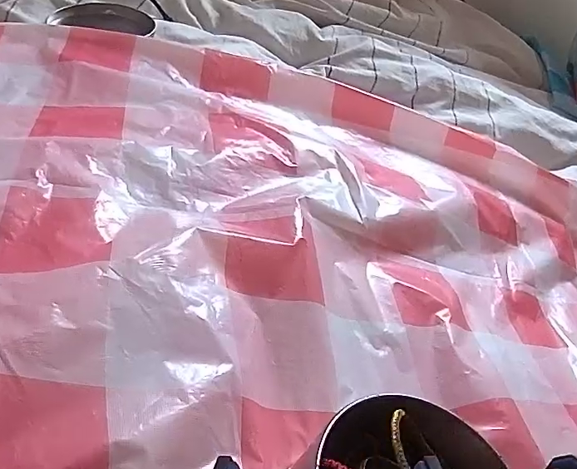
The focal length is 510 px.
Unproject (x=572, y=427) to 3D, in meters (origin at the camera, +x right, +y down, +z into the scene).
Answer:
(0.177, 0.113, 0.267)

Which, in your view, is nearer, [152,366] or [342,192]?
[152,366]

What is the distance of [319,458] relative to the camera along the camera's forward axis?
15.9 centimetres

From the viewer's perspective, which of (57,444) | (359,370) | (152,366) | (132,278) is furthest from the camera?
(359,370)

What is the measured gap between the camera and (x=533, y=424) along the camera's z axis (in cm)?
25.4

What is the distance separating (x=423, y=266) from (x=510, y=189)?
200 mm

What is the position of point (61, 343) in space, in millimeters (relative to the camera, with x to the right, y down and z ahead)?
(-86, 37, 177)

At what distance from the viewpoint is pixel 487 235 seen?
408 millimetres

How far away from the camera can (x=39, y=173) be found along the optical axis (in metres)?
0.245

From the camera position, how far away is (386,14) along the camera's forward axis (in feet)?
2.306

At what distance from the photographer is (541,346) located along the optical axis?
0.340m

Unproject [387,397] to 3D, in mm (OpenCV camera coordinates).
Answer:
(39, 63, 191)

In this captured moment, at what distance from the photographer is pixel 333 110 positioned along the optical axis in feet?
1.415

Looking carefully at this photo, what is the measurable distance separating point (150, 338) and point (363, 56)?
0.498 m

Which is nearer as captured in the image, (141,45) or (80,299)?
(80,299)

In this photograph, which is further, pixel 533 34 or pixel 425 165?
pixel 533 34

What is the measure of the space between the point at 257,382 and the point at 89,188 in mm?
132

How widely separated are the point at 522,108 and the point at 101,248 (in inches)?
24.52

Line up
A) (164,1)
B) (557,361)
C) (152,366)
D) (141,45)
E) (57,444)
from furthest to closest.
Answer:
(164,1)
(141,45)
(557,361)
(152,366)
(57,444)

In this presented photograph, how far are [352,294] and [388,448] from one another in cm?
10.6

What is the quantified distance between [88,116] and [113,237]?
0.120m

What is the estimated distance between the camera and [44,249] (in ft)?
0.688

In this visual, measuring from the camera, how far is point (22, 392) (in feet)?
0.513
